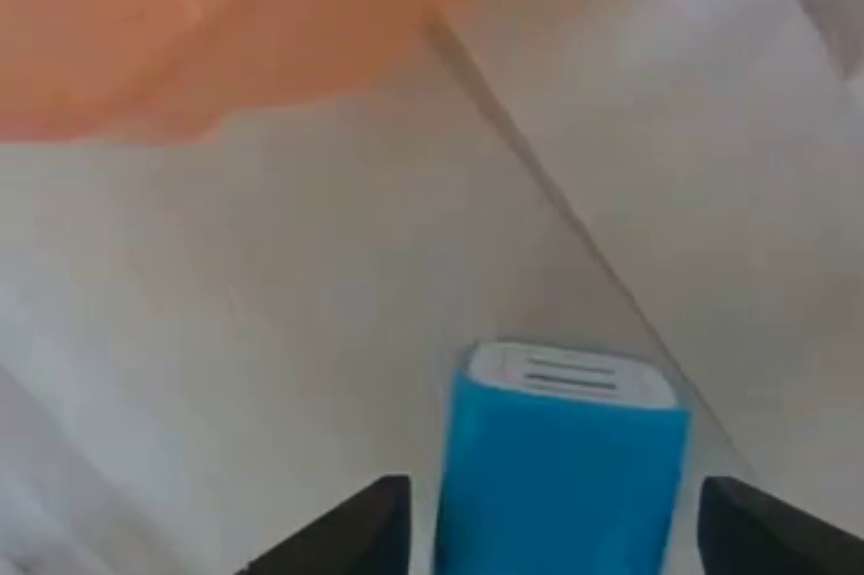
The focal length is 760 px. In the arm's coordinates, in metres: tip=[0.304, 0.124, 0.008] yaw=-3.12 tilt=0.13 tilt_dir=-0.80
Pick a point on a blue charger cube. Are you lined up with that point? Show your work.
Blue charger cube: pixel (559, 522)
Going straight down, the gripper lands at: (562, 501)
Error right in the image ~ 0.000 m
Error up in the image ~ 0.001 m
Image right, in the arm's axes = (cos(yaw), sin(yaw)) = (cos(-3.12), sin(-3.12)) = (-1.000, -0.022)
Image up, in the arm's axes = (-sin(yaw), cos(yaw)) = (0.022, -1.000)
Move = error right * image right + error up * image up = 0.000 * (-1.000, -0.022) + 0.001 * (0.022, -1.000) = (0.000, -0.001) m
New position = tip + move = (0.304, 0.124) + (0.000, -0.001) = (0.304, 0.123) m
Distance to move = sqrt(0.000**2 + (-0.001)**2) = 0.001 m
Lined up (within 0.02 m)? 0.001 < 0.02, so yes
